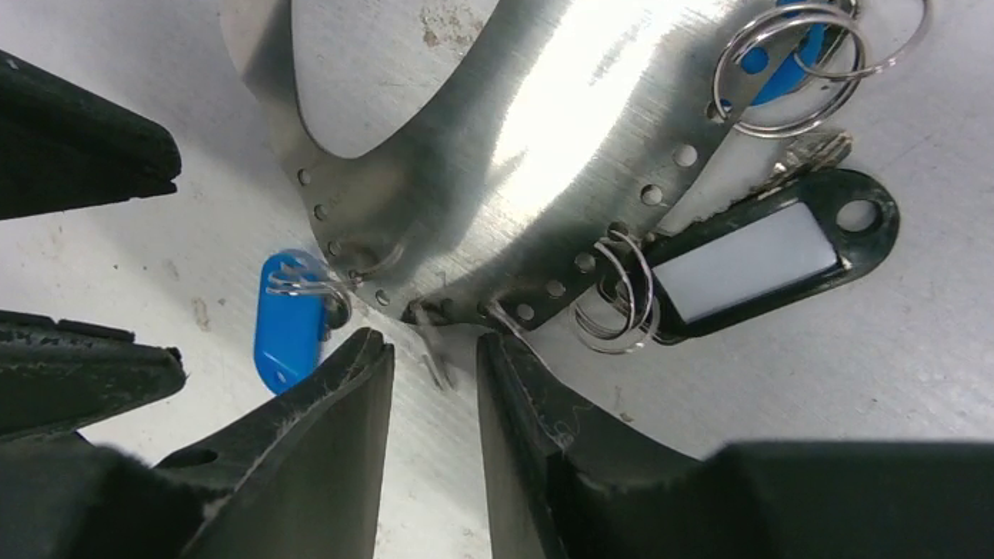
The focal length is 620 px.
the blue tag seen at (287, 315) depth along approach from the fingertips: 0.7 inches.
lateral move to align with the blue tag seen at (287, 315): 1.6 inches to the left.
